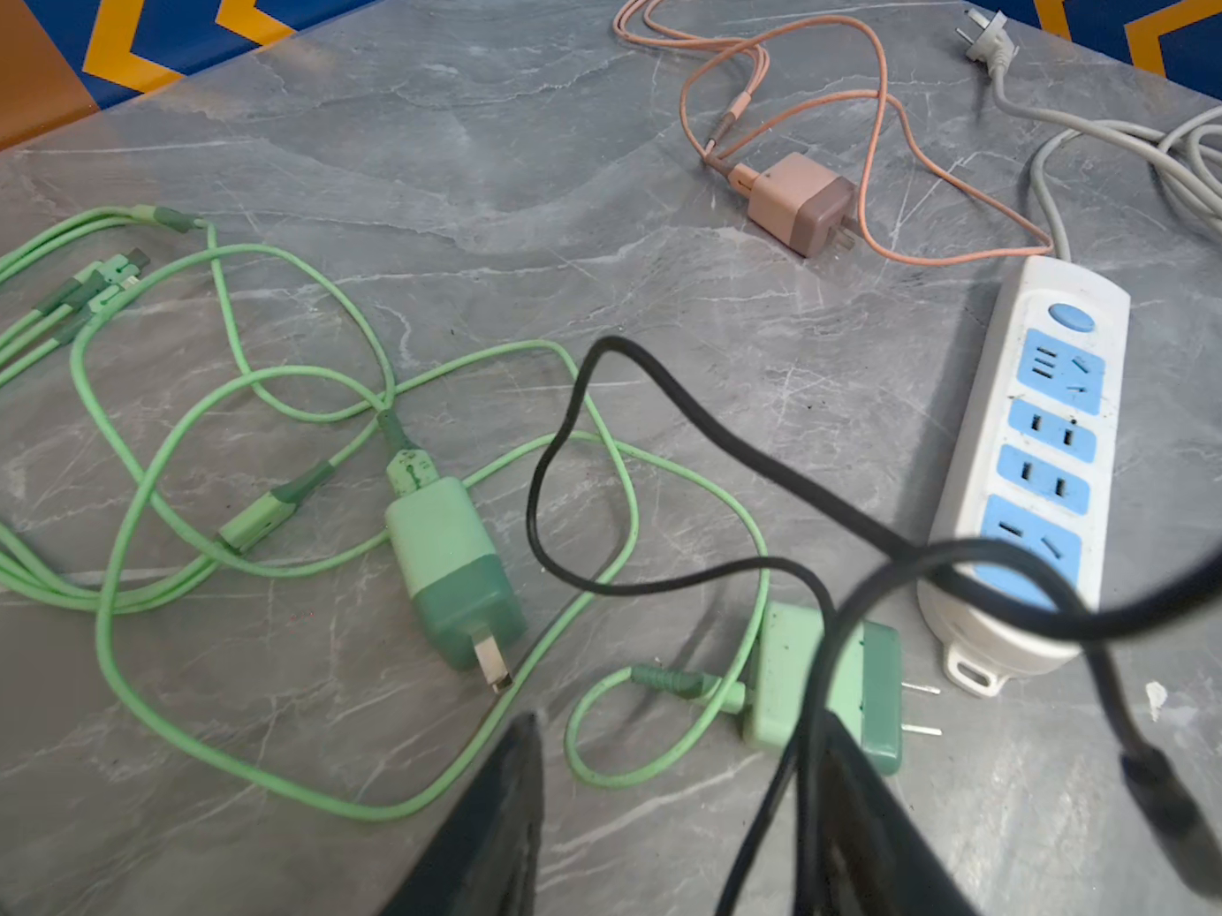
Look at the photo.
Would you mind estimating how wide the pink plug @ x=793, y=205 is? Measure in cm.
Around 5 cm.
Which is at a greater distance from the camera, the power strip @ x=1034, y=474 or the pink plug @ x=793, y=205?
The pink plug.
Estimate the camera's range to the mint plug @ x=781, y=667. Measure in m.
Around 0.19 m.
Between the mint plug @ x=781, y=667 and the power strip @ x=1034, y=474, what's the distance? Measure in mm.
Around 123 mm.
